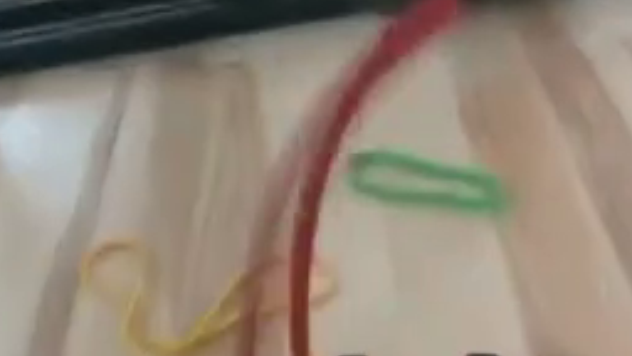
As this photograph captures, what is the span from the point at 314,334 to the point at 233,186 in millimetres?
106

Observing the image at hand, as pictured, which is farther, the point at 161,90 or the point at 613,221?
the point at 161,90

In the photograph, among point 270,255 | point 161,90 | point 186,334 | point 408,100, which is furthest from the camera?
point 161,90

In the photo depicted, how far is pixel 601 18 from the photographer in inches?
17.49

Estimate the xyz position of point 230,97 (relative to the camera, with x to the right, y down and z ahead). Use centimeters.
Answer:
(-4.6, -4.3, 44.6)

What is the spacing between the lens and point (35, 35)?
0.513 m

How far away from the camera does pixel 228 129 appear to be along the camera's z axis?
423 millimetres

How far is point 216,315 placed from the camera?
31.9 cm

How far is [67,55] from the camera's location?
20.09 inches

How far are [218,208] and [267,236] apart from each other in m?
0.033

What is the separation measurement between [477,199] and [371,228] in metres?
0.048

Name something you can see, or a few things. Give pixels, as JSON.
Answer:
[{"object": "red rubber band", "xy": [339, 117]}]

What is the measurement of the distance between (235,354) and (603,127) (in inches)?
7.86

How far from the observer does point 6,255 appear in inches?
14.71

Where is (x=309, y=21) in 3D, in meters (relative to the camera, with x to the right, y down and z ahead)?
(-0.003, -0.095, 0.499)

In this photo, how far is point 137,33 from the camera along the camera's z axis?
50.5cm

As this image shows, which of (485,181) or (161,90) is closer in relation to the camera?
(485,181)

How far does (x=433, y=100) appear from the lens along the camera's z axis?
41.0cm
